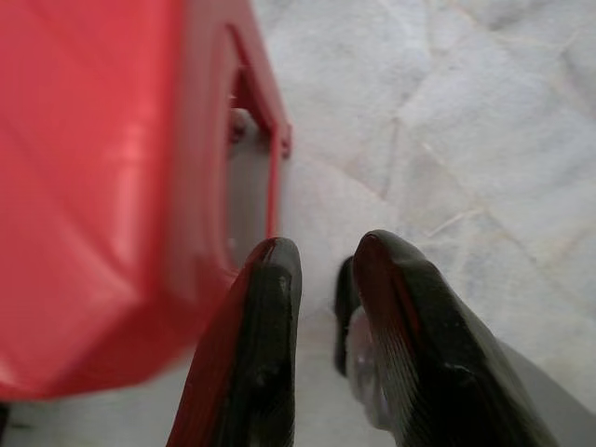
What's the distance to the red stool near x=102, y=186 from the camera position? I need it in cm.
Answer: Maybe 15.6cm.
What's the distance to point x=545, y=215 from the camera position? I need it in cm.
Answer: Maybe 65.8cm.
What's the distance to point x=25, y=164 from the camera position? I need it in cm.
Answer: Maybe 15.7cm.
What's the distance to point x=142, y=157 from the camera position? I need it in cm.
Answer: Maybe 16.2cm.
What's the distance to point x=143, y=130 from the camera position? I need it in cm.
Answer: Maybe 16.5cm.
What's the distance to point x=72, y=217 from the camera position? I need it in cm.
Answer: Maybe 15.3cm.
